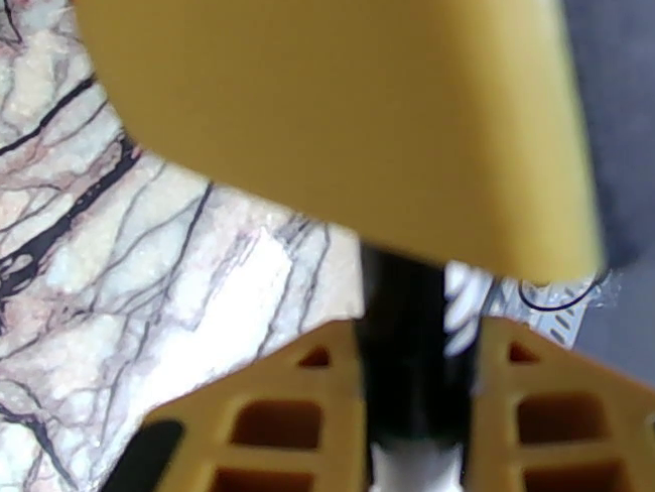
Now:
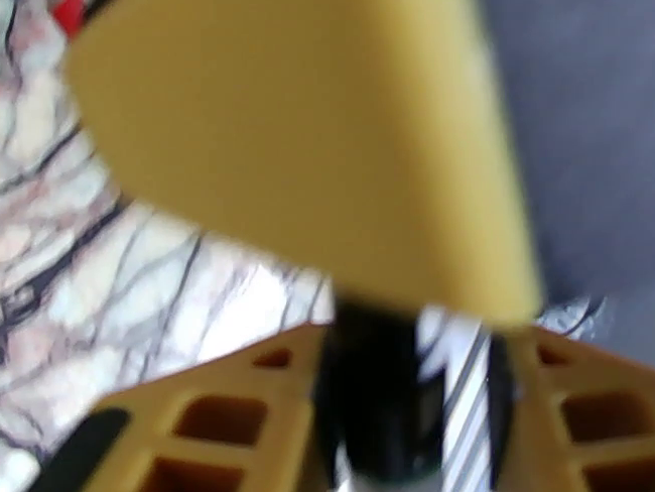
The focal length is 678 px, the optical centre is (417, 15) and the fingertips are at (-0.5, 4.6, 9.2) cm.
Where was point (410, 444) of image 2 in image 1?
[431, 409]
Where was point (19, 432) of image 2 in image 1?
[16, 403]
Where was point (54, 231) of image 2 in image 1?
[53, 195]
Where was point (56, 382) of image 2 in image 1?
[54, 351]
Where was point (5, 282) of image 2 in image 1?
[2, 248]
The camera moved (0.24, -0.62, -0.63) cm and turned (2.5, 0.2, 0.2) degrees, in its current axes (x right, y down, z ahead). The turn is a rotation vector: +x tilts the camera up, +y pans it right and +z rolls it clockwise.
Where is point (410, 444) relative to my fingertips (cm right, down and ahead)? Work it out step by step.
In image 1: (431, 409)
Lens distortion: too large to triangulate
Depth ≈ 8.0 cm
Right of the camera ≈ -0.1 cm
Down from the camera ≈ 6.0 cm
From the fingertips = (right, down, depth) − fingertips = (-0.1, 6.0, 8.0) − (-0.5, 4.6, 9.2) = (0.4, 1.4, -1.2) cm
Is that point where the fingertips would close? yes
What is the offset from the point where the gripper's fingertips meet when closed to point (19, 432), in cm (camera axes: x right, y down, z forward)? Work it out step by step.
In image 1: (16, 403)
Lens distortion: too large to triangulate
Depth ≈ 18.5 cm
Right of the camera ≈ -15.6 cm
Down from the camera ≈ 16.3 cm
From the fingertips = (right, down, depth) − fingertips = (-15.6, 16.3, 18.5) − (-0.5, 4.6, 9.2) = (-15.1, 11.7, 9.3) cm
Is that point where the fingertips would close? no
